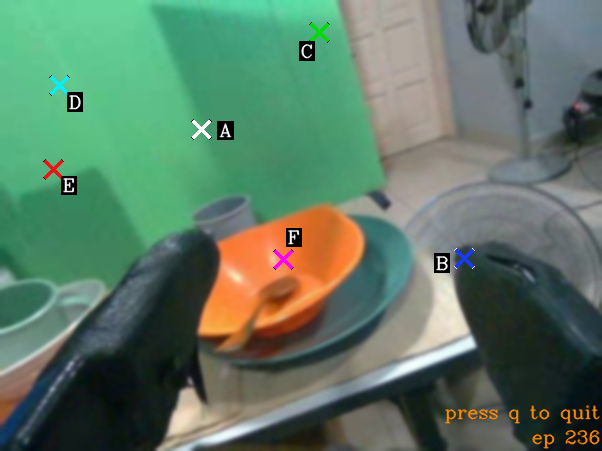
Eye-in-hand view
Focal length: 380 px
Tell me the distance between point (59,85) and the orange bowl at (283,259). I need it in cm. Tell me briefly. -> The real-world distance between point (59,85) and the orange bowl at (283,259) is approximately 36.2cm.
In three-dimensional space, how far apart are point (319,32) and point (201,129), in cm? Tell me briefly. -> As the crow flies, point (319,32) to point (201,129) is 20.4cm.
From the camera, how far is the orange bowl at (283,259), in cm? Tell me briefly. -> The depth of the orange bowl at (283,259) is 42.3cm.
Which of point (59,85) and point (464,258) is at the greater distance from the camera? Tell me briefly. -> Out of point (59,85) and point (464,258), the one further from the camera is point (59,85).
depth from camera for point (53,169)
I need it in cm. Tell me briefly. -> In this image, the depth of point (53,169) is roughly 51.6cm.
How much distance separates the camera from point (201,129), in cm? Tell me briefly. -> Point (201,129) is at a depth of 52.7cm.
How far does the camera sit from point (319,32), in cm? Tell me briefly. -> From where the picture was taken, point (319,32) is about 50.5cm away.
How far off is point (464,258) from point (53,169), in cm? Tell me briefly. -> The distance separating point (53,169) and point (464,258) is roughly 57.1cm.
